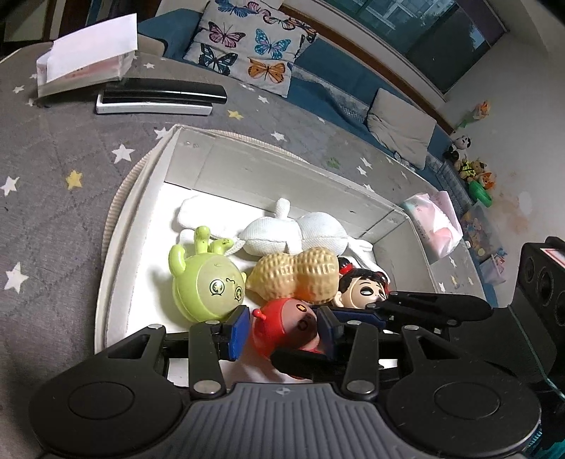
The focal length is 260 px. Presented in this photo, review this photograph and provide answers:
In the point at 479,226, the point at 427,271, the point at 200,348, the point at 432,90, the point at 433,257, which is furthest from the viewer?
the point at 432,90

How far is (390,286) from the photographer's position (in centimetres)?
29.3

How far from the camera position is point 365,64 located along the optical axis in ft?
5.35

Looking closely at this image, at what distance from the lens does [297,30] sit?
1089 mm

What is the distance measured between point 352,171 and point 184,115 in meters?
0.29

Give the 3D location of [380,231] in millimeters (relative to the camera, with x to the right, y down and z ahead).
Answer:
(119, -20, 311)

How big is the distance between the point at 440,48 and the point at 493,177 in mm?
1449

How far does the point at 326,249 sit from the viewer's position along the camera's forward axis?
0.19 metres

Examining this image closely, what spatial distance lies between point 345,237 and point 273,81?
1287 millimetres

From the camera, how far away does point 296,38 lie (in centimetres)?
111.4

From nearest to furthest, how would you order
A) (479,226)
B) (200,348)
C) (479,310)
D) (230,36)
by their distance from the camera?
1. (200,348)
2. (479,310)
3. (230,36)
4. (479,226)

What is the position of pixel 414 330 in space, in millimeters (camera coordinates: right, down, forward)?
(52, 33, 91)

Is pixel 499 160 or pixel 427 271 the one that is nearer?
pixel 427 271

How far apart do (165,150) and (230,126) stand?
0.18m

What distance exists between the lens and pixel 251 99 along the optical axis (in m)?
0.39

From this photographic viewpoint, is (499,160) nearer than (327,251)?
No

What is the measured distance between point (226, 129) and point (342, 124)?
1335 millimetres

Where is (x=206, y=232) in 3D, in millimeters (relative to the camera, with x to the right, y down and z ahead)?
(-53, -10, 172)

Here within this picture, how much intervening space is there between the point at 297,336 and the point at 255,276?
57mm

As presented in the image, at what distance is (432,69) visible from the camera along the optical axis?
194.2cm

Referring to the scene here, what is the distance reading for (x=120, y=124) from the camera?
0.747 feet

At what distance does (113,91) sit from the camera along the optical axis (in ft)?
0.68

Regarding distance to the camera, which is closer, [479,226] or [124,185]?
[124,185]
